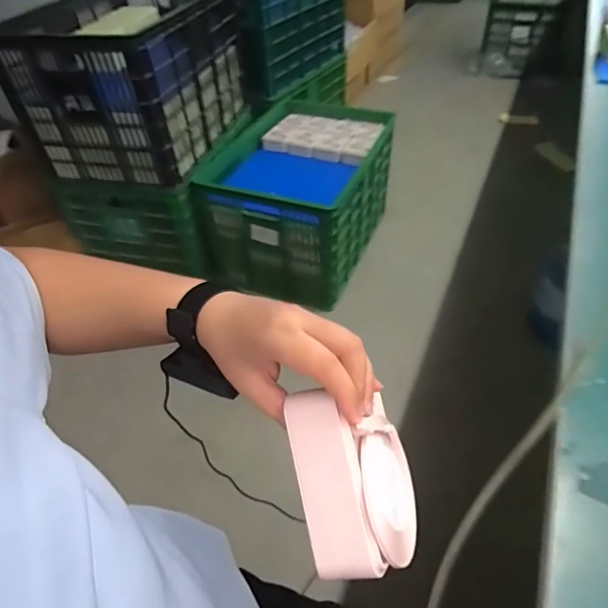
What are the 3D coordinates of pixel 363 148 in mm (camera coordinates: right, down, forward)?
(201, -524, 1496)

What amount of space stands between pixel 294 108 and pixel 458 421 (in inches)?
52.99

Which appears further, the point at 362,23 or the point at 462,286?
the point at 362,23

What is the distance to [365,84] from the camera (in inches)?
98.87

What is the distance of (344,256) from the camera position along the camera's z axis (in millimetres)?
1391

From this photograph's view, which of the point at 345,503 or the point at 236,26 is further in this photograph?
the point at 236,26

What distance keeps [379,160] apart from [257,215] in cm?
50.4

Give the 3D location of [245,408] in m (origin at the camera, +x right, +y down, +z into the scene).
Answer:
(-0.135, 0.241, 1.026)

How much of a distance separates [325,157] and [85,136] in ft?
2.353

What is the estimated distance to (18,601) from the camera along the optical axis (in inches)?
7.54

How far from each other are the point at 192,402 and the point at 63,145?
0.811m

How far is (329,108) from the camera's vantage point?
1.618 metres

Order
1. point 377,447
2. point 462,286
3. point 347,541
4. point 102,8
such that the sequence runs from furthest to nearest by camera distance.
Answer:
point 462,286 → point 102,8 → point 377,447 → point 347,541

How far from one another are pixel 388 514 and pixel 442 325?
1618mm

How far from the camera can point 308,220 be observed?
1.237m

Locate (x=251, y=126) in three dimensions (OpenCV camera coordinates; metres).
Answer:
(-0.185, -0.624, 1.570)

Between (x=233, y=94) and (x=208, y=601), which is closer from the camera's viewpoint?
(x=208, y=601)

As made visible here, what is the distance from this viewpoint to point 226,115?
151.9 centimetres

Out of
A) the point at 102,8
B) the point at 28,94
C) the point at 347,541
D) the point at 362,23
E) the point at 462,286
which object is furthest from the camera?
the point at 362,23

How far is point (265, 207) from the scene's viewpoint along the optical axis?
1.281 meters

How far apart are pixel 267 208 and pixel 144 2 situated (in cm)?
81.1

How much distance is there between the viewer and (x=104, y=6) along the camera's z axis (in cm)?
137.6

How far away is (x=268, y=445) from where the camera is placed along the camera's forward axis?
101.3cm
